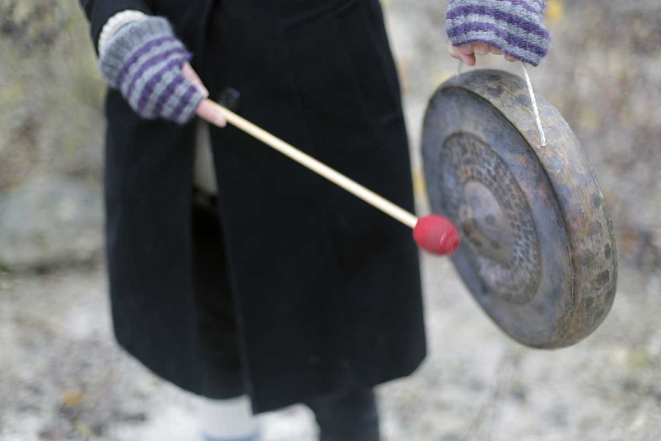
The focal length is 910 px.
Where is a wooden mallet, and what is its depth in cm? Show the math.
Pixel: (423, 227)
Edge pixels: (207, 102), (456, 245)
Size in the image = √((456 − 207)² + (245 − 102)²) = 287 px
Physical size ≈ 36.1 cm
Distance from the camera = focal length × physical size / size in the image = 910 × 36.1 / 287 = 114.5 cm
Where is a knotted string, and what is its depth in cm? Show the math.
Pixel: (531, 99)
Edge pixels: (459, 60), (546, 142)
Size in the image = √((546 − 459)² + (142 − 60)²) = 120 px
Physical size ≈ 13.4 cm
Distance from the camera = focal length × physical size / size in the image = 910 × 13.4 / 120 = 101.6 cm
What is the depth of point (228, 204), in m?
1.214
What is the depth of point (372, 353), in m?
1.301
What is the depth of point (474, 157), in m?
1.154
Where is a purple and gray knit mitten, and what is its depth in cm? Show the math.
Pixel: (150, 70)
Edge pixels: (121, 27), (185, 122)
Size in the image = √((185 − 121)² + (122 − 27)²) = 115 px
Physical size ≈ 13.8 cm
Distance from the camera = focal length × physical size / size in the image = 910 × 13.8 / 115 = 109.2 cm
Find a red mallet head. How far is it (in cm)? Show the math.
Pixel: (436, 235)
Edge pixels: (415, 225), (458, 245)
Size in the image = √((458 − 415)² + (245 − 225)²) = 47 px
Physical size ≈ 5.8 cm
Distance from the camera = focal length × physical size / size in the image = 910 × 5.8 / 47 = 112.3 cm
